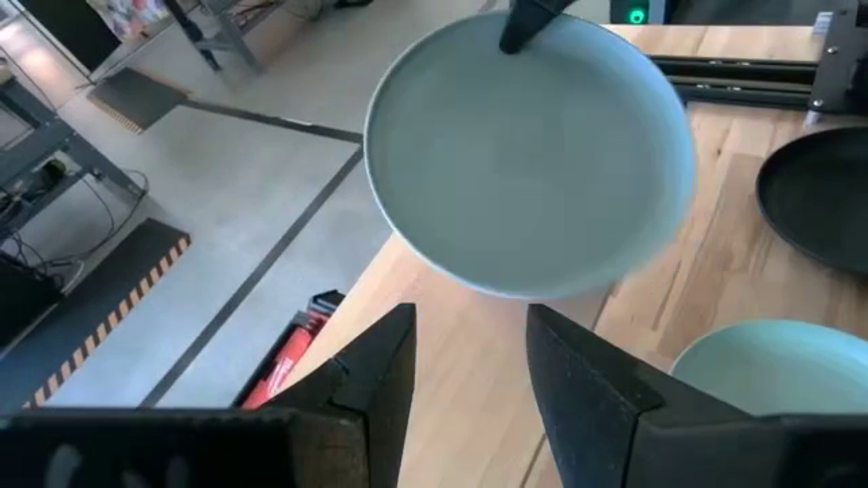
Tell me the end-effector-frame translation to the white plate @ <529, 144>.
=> right 4.7 cm, up 2.3 cm and forward 18.1 cm
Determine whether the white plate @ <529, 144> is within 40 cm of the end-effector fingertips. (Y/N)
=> Y
